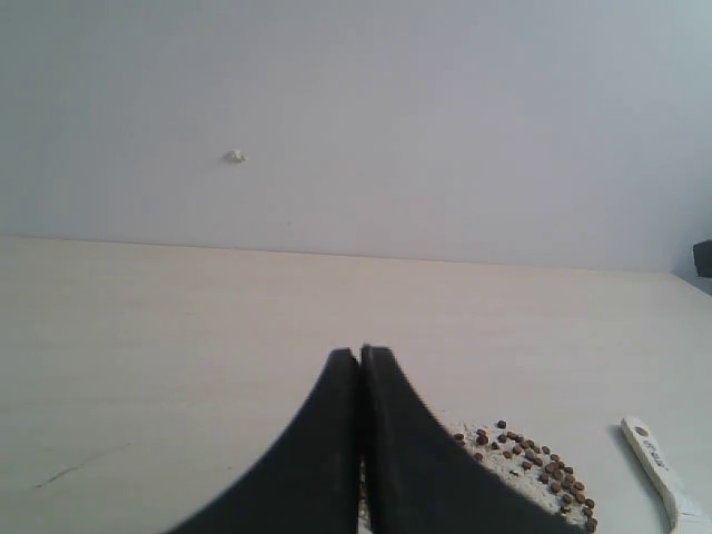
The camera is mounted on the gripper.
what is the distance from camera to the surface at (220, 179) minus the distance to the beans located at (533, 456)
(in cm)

19.0 centimetres, approximately.

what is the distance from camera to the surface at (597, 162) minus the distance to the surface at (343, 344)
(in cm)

25.2 centimetres, approximately.

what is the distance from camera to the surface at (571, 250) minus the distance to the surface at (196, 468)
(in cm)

51.6 centimetres, approximately.

